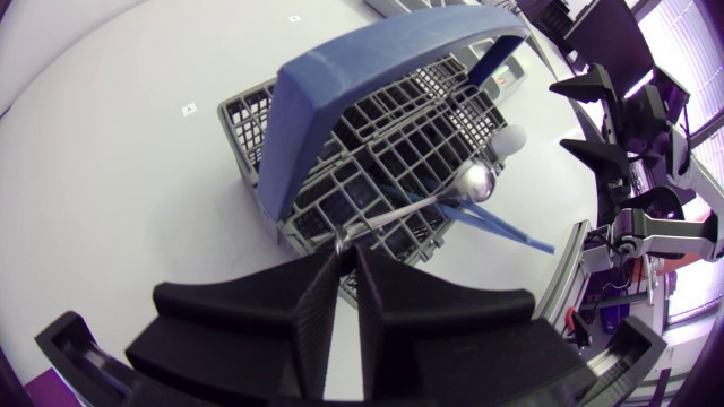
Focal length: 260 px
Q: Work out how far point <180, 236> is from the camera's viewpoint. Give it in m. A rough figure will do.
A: 0.21
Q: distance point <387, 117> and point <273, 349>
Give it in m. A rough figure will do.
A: 0.15
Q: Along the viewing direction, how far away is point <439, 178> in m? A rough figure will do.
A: 0.16
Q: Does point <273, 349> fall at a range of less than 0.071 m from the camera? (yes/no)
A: Yes
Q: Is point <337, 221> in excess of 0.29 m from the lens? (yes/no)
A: No
